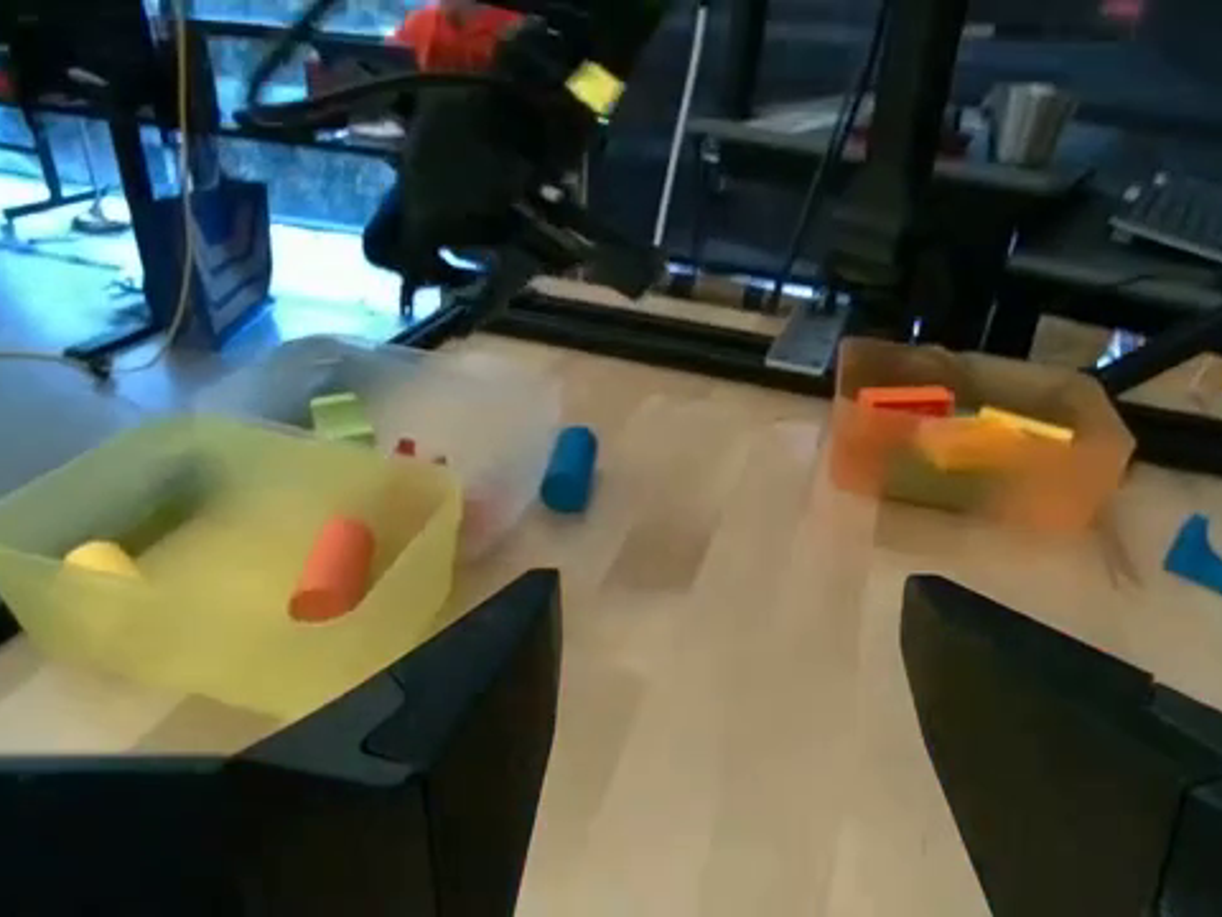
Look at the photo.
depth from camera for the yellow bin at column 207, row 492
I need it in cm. 45.8
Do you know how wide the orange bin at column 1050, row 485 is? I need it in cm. 18.1
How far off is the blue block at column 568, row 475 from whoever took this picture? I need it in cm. 49.9
